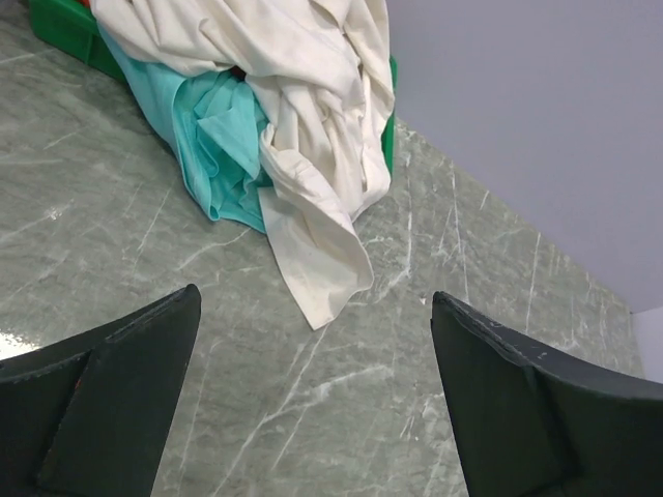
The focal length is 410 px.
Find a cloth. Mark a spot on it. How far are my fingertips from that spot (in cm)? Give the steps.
Where the fingertips would meet: pixel (313, 299), depth ≈ 14.9 cm
Cloth: pixel (208, 114), depth ≈ 33.3 cm
Forward = object depth − fingertip depth = 33.3 − 14.9 = 18.4 cm
Right of the fingertips ≈ -9.4 cm
Down from the fingertips ≈ -13.1 cm
Total distance = √(forward² + right² + down²) = √(18.4² + (-9.4)² + (-13.1)²) = 24.5 cm
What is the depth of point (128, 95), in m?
0.38
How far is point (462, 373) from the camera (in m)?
0.11
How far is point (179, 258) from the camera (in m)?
0.34
